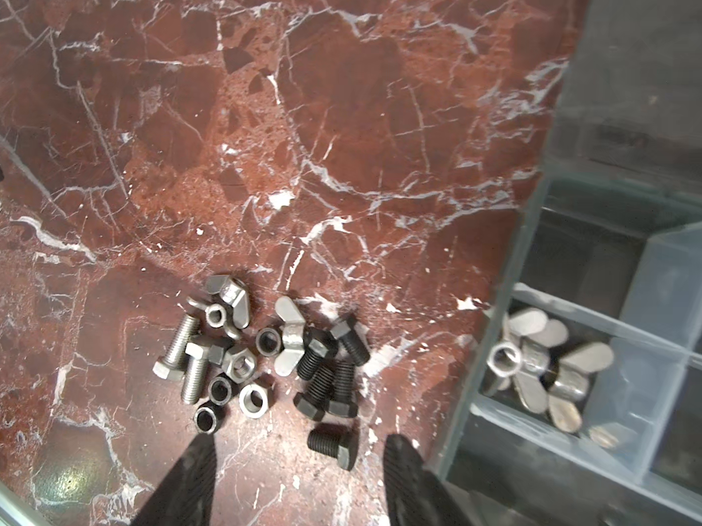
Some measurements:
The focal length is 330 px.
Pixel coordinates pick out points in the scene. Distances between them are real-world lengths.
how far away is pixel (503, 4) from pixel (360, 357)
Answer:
25.9 cm
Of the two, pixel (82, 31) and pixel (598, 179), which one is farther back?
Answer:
Pixel (82, 31)
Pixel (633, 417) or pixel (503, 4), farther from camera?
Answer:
Pixel (503, 4)
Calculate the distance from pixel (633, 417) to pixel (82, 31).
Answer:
52.7 cm
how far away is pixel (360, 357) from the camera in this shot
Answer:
24.1 cm
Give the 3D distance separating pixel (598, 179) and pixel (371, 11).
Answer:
20.0 cm
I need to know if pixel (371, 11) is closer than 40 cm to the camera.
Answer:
Yes
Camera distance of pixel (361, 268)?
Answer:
25.9 cm
